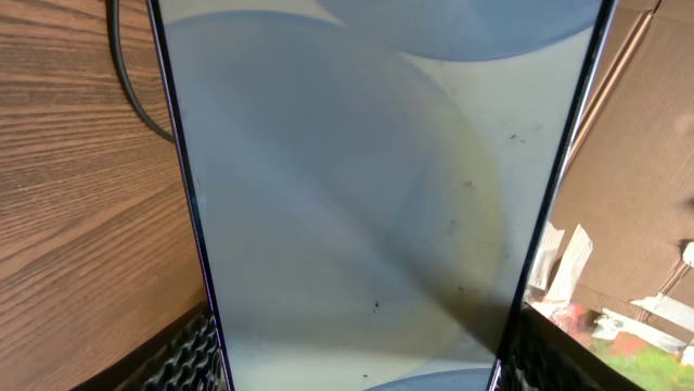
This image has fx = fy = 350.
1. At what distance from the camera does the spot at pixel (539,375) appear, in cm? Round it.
8 cm
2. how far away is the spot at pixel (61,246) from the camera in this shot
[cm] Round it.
22 cm
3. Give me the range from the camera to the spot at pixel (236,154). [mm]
74 mm
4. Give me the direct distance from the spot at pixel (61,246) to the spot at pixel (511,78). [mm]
273 mm
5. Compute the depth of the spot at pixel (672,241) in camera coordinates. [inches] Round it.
29 in
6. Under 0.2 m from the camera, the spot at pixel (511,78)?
Yes
